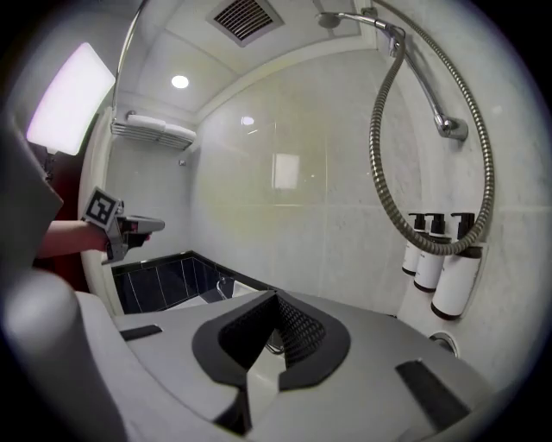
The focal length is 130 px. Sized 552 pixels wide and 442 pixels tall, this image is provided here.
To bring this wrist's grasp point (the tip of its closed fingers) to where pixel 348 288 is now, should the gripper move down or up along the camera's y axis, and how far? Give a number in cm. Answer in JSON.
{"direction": "down", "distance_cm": 19.9}

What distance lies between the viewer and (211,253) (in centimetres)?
89.6

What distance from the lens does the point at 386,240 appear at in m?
0.36

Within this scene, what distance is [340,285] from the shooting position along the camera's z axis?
454 millimetres

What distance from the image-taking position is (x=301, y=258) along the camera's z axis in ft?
1.75

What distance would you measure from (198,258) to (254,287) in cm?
65.4

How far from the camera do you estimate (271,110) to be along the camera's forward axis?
54.2 centimetres

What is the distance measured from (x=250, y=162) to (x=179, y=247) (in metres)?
0.98

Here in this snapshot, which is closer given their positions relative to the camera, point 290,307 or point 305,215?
point 290,307

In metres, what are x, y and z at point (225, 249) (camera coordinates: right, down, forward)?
(-0.333, 0.163, 0.798)

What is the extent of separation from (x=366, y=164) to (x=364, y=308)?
1.780 feet

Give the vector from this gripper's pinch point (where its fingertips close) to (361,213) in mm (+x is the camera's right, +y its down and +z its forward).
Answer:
(297, -88, 295)

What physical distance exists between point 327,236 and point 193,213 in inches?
41.67

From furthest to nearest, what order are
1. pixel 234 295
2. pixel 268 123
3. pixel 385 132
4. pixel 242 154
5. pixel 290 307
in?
pixel 234 295, pixel 242 154, pixel 268 123, pixel 385 132, pixel 290 307

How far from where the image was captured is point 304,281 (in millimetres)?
534

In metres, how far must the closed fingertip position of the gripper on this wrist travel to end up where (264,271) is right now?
0.57

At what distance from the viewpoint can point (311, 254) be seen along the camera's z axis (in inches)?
19.97

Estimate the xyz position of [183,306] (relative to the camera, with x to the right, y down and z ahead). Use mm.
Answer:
(-885, 775, 947)

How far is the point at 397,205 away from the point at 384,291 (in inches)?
12.27

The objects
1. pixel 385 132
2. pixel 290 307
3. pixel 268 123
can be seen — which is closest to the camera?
pixel 290 307

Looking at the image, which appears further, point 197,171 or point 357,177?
point 197,171

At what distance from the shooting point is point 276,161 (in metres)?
0.55

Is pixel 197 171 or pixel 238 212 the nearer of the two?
pixel 238 212

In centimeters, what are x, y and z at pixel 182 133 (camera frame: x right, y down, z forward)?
(-69.3, -66.0, 71.2)

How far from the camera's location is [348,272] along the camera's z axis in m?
0.44

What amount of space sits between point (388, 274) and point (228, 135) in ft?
3.57

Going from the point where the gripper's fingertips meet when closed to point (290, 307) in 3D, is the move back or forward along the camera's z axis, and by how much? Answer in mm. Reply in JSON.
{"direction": "back", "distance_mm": 22}
